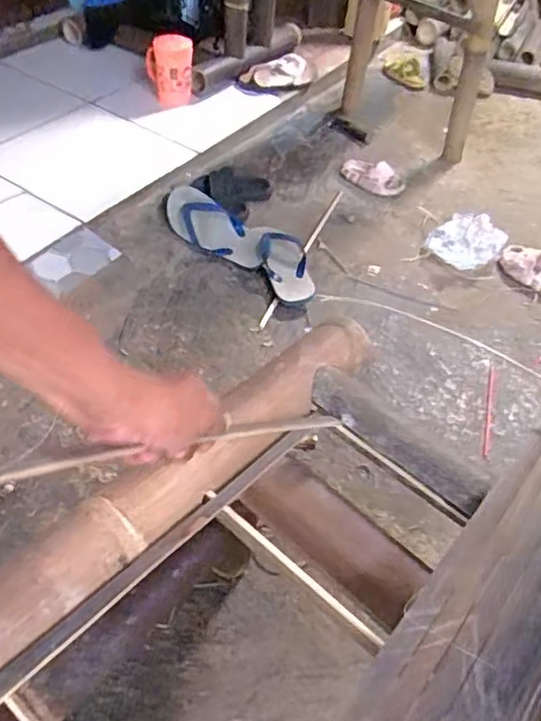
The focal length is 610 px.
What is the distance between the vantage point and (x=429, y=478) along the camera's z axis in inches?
25.26

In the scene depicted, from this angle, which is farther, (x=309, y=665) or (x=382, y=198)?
(x=382, y=198)

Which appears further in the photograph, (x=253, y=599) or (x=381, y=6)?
(x=381, y=6)

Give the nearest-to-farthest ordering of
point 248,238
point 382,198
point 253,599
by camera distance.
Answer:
1. point 253,599
2. point 248,238
3. point 382,198

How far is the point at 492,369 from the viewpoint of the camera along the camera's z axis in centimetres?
121.3

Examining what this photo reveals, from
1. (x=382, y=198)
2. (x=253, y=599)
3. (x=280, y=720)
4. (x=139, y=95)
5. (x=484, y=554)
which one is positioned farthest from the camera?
(x=139, y=95)

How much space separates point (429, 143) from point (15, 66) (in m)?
1.242

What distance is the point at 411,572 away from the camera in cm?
60.3

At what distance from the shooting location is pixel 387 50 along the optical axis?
84.70 inches

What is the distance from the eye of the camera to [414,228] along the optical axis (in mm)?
1462

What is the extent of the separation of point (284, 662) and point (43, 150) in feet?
5.108

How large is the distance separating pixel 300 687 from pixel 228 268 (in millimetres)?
867

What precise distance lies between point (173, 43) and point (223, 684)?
1546 mm

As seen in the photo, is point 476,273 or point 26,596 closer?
point 26,596

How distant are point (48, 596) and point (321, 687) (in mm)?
457

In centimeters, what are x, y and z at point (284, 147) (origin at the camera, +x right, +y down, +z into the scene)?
(4.0, -58.8, 167.5)

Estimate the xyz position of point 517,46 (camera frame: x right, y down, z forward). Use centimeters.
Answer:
(86.2, -109.5, 210.3)

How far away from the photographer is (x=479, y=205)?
63.78 inches

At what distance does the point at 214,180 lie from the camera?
1611mm

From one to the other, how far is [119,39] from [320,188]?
2.774ft

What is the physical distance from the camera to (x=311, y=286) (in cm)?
130.8

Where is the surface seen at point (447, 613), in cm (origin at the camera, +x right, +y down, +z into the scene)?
(15.1, 21.6, 51.7)

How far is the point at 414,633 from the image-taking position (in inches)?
19.99
